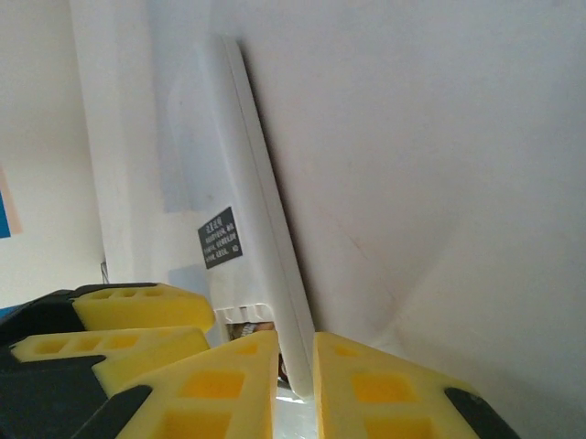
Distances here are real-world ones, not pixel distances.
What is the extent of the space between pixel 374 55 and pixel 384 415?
0.251 feet

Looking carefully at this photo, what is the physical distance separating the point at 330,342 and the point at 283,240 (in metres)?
0.046

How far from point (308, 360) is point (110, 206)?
0.456 metres

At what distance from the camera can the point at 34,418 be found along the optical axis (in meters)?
0.109

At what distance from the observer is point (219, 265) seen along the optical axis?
0.138 meters

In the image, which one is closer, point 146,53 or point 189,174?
point 189,174

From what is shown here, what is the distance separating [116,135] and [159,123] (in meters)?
0.166

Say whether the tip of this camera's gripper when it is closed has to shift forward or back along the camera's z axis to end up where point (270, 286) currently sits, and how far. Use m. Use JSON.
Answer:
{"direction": "forward", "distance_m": 0.020}

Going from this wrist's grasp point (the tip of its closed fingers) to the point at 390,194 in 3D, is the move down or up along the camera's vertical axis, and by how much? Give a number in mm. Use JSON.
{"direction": "up", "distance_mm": 40}

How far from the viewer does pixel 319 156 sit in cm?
10.8

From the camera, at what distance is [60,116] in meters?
0.574

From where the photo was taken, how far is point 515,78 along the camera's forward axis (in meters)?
0.062

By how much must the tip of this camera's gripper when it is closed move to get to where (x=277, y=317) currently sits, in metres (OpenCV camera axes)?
(-0.005, -0.003, 0.018)

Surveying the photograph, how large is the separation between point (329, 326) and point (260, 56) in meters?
0.096

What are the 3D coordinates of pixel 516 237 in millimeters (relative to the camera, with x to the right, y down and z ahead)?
(41, 3, 66)

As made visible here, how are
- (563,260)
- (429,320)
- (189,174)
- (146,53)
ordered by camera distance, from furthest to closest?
(146,53) → (189,174) → (429,320) → (563,260)

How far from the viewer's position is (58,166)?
0.591 meters

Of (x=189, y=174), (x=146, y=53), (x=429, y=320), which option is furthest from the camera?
(x=146, y=53)

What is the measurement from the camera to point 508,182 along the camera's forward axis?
0.065 meters

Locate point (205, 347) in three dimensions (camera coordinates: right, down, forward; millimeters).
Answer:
(-33, 50, 140)

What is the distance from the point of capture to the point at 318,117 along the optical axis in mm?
106

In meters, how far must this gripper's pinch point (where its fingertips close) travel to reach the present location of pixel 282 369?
0.025

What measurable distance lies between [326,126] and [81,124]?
61.9cm

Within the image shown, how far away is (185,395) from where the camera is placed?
0.064 m

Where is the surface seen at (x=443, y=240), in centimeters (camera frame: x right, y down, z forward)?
(3.3, 0.4, 7.8)

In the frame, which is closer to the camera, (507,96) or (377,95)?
(507,96)

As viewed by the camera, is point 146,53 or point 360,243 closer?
point 360,243
